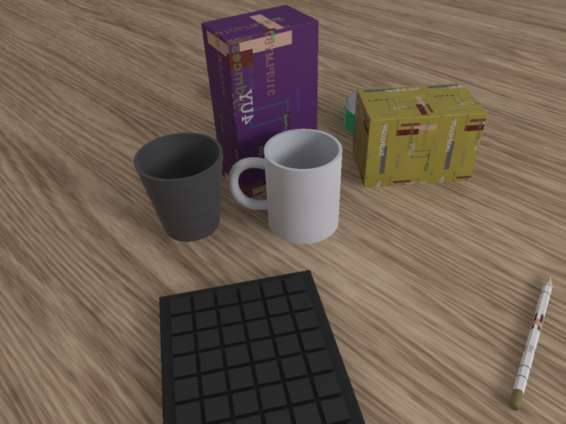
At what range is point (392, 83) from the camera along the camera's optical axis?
2.411 feet

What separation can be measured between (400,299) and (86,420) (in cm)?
25.7

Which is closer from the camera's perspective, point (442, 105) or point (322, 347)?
point (322, 347)

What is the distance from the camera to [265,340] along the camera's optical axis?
0.369 meters

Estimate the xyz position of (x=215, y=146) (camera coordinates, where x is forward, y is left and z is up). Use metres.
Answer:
(0.468, 0.064, 0.062)

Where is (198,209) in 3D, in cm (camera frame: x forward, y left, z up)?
(45.2, 7.8, 0.2)

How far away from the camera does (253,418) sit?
12.68 inches

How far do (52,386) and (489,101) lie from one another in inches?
24.60

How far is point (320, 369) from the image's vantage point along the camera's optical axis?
1.142ft

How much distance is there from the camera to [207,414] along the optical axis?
32.5cm

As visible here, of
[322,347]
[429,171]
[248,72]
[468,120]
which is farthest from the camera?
[429,171]

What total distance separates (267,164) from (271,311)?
13.1 centimetres

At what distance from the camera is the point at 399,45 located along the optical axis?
2.790 ft

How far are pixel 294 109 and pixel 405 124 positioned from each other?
11.2 cm

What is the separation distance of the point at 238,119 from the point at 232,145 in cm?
4.0

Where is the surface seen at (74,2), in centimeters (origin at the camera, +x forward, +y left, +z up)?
(110.1, 46.5, 46.9)

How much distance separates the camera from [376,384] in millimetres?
357

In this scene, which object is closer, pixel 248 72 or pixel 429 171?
pixel 248 72

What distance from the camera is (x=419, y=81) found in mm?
739

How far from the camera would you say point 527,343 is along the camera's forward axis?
373 mm

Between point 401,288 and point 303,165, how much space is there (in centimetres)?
15.7

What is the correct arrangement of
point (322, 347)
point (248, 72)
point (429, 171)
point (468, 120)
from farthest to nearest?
point (429, 171) > point (468, 120) > point (248, 72) > point (322, 347)
